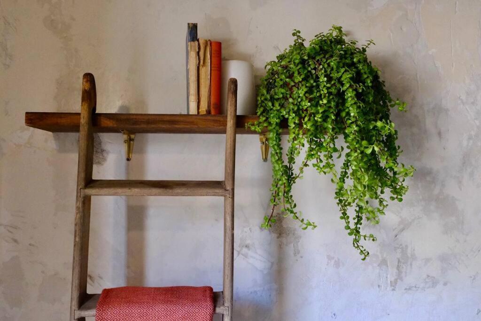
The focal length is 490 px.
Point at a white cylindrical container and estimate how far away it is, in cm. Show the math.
Position in the image: (242, 86)
Endpoints: (234, 60), (244, 114)
Size in pixels = sqrt((244 - 234)**2 + (114 - 60)**2) = 55 px
Physical size ~ 14.4 cm
Depth = focal length * physical size / size in pixels = 490 * 14.4 / 55 = 128.3 cm
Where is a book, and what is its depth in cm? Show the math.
Position in the image: (192, 68)
Endpoints: (192, 23), (192, 113)
Size in pixels = 113 - 23 = 90 px
Physical size ~ 22.1 cm
Depth = focal length * physical size / size in pixels = 490 * 22.1 / 90 = 120.3 cm
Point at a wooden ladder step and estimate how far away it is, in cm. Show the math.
Position in the image: (155, 188)
Endpoints: (84, 188), (228, 191)
Size in pixels = sqrt((228 - 84)**2 + (191 - 188)**2) = 144 px
Physical size ~ 33.9 cm
Depth = focal length * physical size / size in pixels = 490 * 33.9 / 144 = 115.4 cm
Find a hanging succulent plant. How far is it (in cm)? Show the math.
Position in the image: (327, 116)
Endpoints: (298, 31), (367, 254)
Size in pixels = sqrt((367 - 298)**2 + (254 - 31)**2) = 233 px
Physical size ~ 55.7 cm
Depth = focal length * physical size / size in pixels = 490 * 55.7 / 233 = 117.1 cm
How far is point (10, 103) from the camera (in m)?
1.34
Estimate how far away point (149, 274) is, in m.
1.36
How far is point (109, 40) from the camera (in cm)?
137.1
